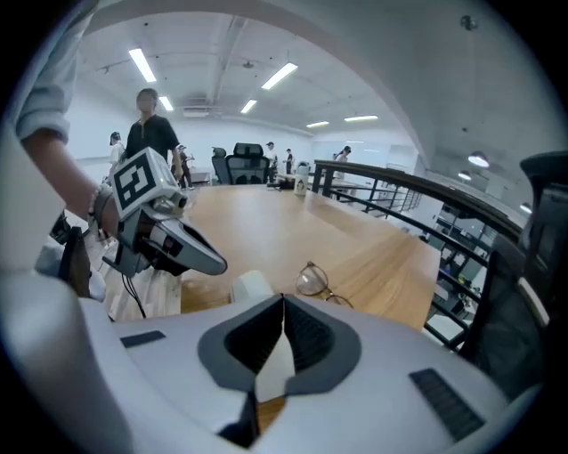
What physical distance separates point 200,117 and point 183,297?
20.983 ft

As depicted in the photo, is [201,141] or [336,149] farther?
[336,149]

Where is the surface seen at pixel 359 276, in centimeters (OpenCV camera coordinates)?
(15.9, 10.5, 25.0)

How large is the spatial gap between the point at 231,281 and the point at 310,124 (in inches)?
275.76

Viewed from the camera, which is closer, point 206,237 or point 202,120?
point 206,237

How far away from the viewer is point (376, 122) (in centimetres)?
337.2

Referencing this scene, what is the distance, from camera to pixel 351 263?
0.945ft

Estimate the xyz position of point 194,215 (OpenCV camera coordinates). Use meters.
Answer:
(-0.334, -0.041, 0.444)

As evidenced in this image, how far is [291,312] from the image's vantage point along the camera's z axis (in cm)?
9.2

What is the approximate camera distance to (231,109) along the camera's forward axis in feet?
13.099

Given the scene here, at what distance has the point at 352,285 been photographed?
8.98 inches

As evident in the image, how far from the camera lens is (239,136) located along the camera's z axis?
4.661 m

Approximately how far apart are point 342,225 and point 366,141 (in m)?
5.622

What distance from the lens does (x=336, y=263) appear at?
0.941ft

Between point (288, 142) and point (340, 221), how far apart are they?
6405 millimetres

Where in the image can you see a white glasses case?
[250,287]

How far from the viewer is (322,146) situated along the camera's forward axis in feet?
18.285

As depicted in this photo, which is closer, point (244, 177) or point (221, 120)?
point (244, 177)
